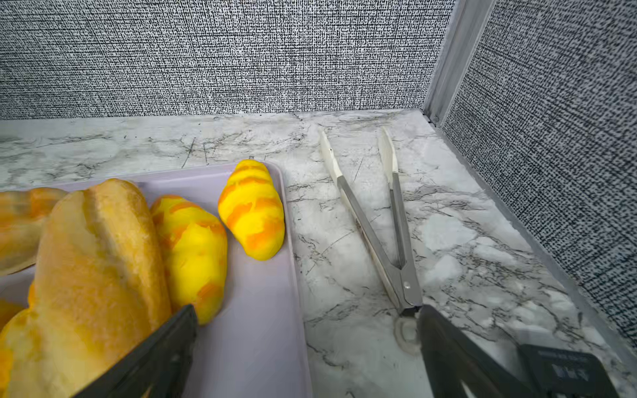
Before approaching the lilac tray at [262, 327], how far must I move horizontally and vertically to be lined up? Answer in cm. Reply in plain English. Go 3.4 cm left and 7.3 cm down.
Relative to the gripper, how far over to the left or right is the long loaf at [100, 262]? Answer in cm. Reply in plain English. Approximately 12.2 cm left.
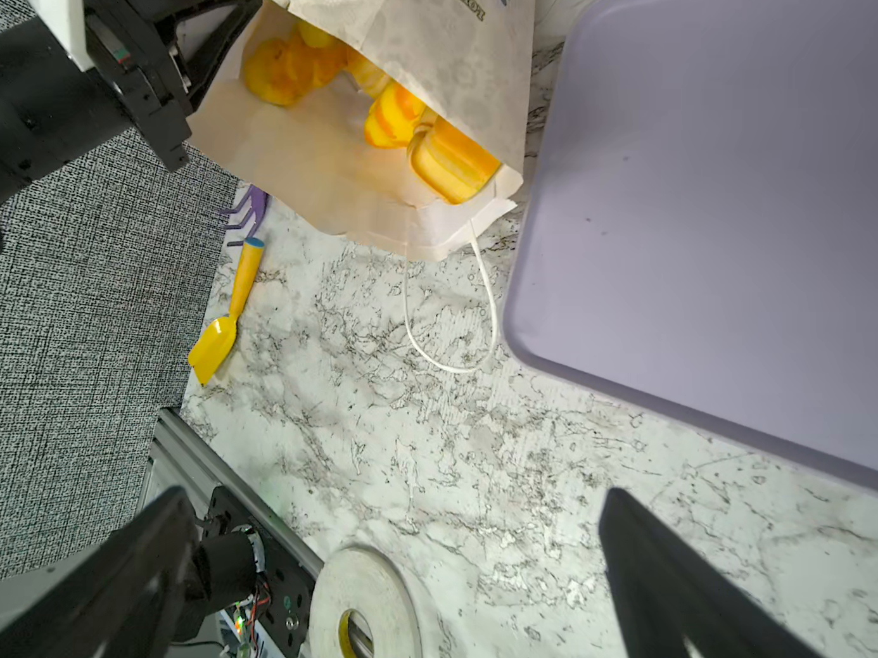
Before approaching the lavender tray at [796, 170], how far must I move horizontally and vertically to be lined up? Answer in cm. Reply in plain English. Go 22.4 cm right and 2.9 cm up.
